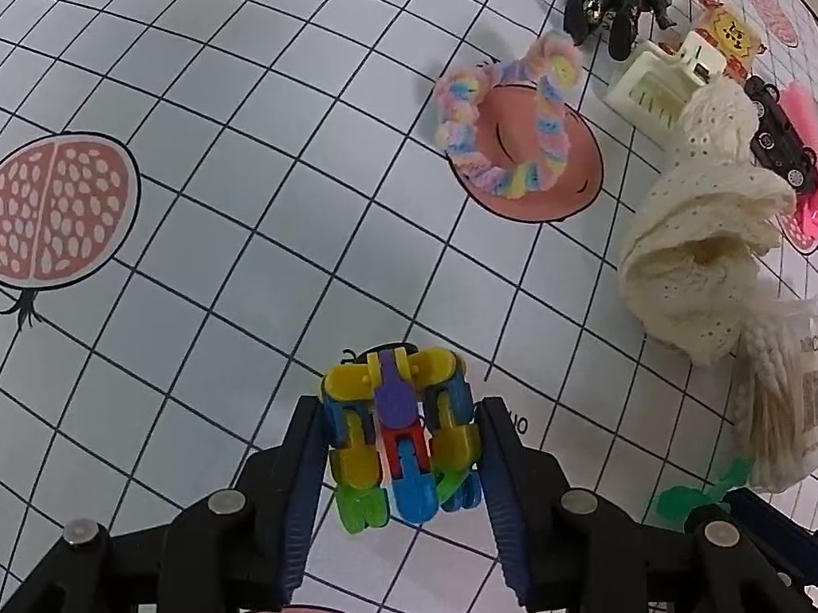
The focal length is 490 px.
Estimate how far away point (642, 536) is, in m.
0.07
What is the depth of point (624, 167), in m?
0.21
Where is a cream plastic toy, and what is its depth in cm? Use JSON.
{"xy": [658, 81], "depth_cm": 21.0}
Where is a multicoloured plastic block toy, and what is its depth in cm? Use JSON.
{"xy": [374, 394], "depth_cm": 10.4}
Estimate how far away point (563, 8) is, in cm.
22.8
